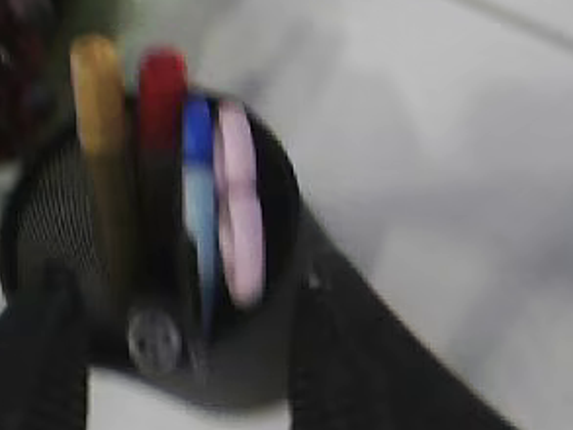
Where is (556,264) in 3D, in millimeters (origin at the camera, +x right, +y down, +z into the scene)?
(86, 15, 326)

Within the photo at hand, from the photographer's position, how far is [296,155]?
1.180ft

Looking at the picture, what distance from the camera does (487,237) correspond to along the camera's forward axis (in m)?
0.334

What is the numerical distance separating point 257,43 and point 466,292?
5.06 inches

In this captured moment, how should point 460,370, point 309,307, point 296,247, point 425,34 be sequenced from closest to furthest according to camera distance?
point 309,307
point 296,247
point 460,370
point 425,34

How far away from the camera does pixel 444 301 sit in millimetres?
329

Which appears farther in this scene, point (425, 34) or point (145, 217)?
point (425, 34)

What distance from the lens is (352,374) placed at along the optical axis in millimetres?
92

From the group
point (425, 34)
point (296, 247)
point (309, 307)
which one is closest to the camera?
point (309, 307)

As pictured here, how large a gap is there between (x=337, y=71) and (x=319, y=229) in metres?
0.069

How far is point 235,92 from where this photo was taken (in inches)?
14.87

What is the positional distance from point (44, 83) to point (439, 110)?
0.147 m

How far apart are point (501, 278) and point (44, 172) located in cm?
15.4

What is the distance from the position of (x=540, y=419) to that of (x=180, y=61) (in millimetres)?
160

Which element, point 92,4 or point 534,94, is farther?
point 92,4

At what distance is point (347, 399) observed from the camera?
93 mm

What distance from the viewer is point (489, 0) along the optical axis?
1.204 feet

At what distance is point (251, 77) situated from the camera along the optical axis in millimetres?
378

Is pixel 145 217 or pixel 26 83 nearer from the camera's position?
pixel 145 217

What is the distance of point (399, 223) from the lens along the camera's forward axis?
0.342 metres

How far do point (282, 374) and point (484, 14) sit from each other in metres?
0.160

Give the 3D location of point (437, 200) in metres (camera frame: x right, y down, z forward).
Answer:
(0.052, -0.006, 0.342)

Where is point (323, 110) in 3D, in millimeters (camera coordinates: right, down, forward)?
(14, -39, 365)
